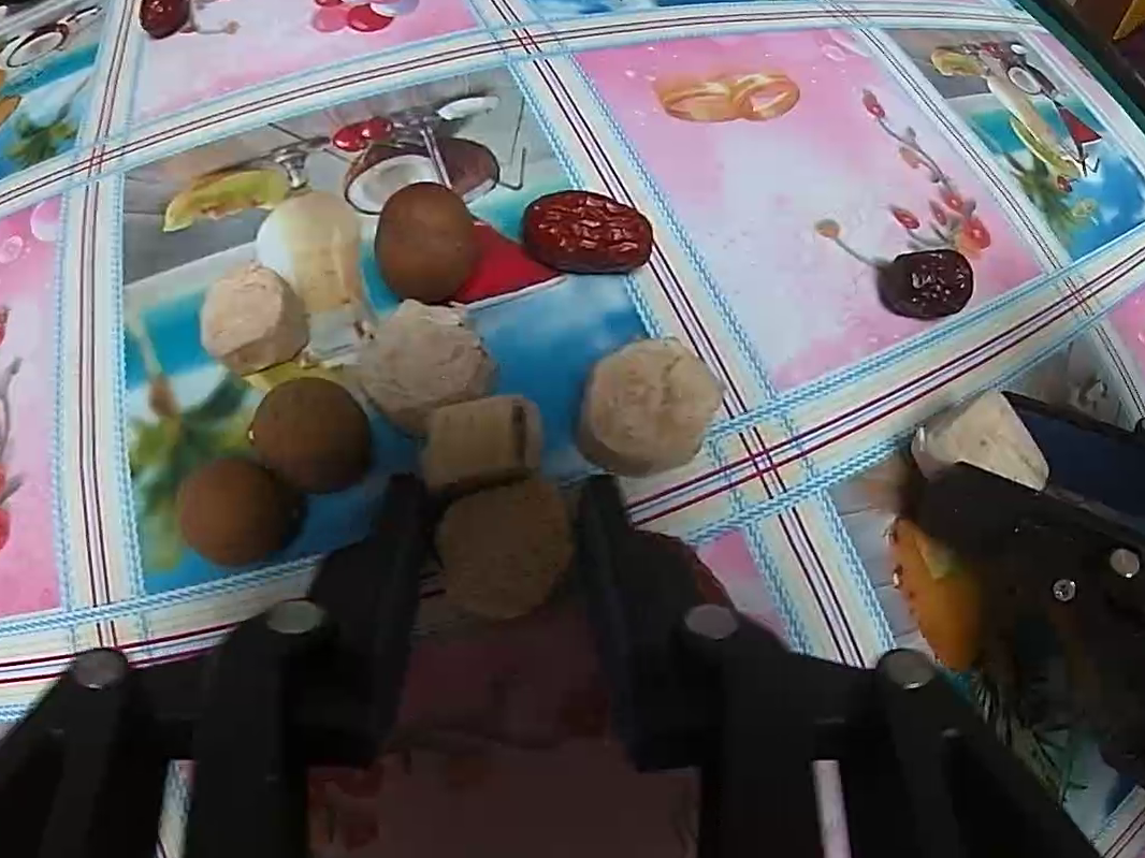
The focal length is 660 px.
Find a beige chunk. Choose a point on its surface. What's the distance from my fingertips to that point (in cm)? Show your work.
Where the fingertips would meet: pixel (497, 504), depth: about 13.1 cm
Beige chunk: pixel (652, 402), depth: about 12.2 cm
Ahead = object depth - fingertip depth = 12.2 - 13.1 = -0.9 cm
Right of the fingertips: about 2.9 cm
Down from the fingertips: about -2.2 cm
Distance = sqrt(ahead^2 + right^2 + down^2) = sqrt((-0.9)^2 + 2.9^2 + (-2.2)^2) = 3.7 cm
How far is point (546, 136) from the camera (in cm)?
18.0
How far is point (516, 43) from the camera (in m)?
0.203
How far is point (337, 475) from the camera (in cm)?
11.9
